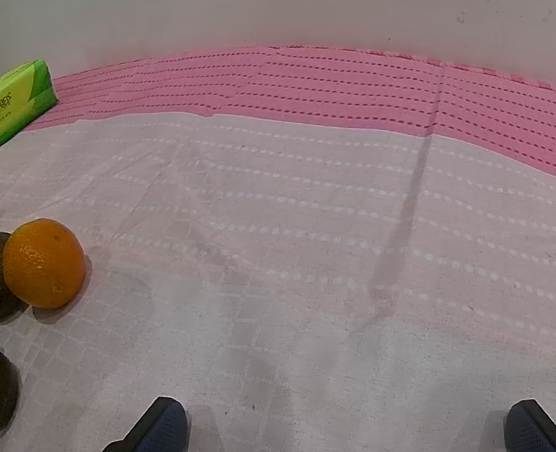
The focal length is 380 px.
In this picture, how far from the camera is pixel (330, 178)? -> 7.3 in
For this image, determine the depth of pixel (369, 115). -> 9.1 in
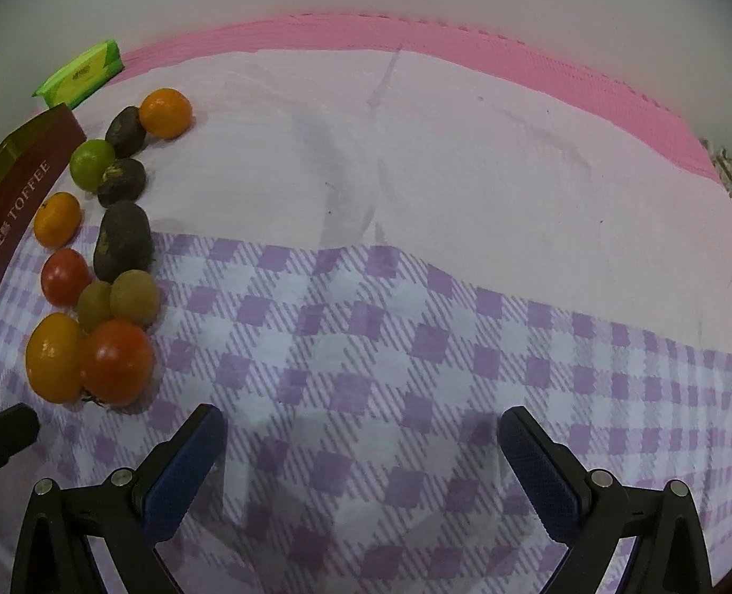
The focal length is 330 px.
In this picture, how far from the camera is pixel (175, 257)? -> 5.4 in
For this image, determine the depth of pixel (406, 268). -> 4.8 in
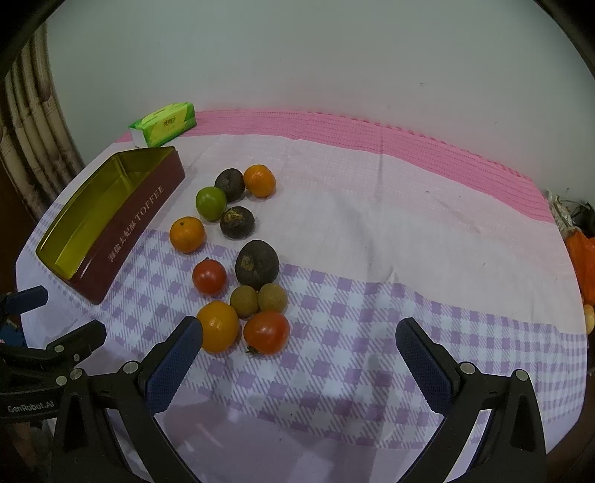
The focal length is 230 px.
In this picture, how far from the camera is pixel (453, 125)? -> 14.2 in
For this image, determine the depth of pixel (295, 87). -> 16.0 in
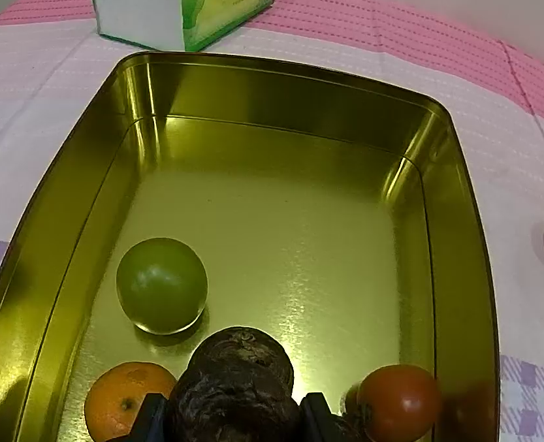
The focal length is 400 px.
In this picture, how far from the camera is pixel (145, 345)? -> 6.1 in
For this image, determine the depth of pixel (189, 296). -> 5.6 in
